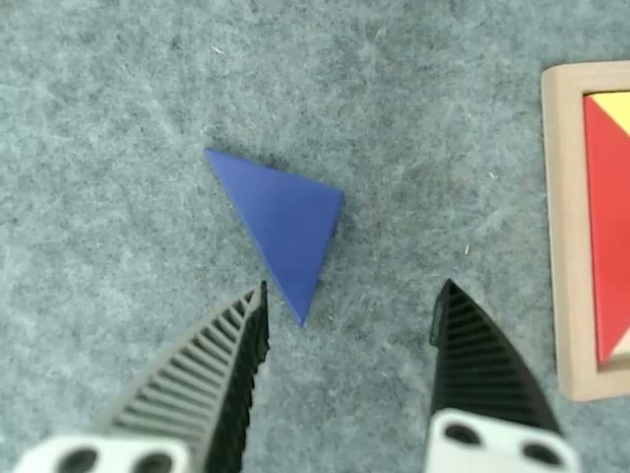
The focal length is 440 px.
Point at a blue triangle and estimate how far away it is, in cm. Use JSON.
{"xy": [281, 217], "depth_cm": 14.6}
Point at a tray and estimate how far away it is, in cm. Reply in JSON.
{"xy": [559, 197], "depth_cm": 16.3}
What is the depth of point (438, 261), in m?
0.163
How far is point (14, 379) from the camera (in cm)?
14.7
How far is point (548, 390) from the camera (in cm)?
17.1
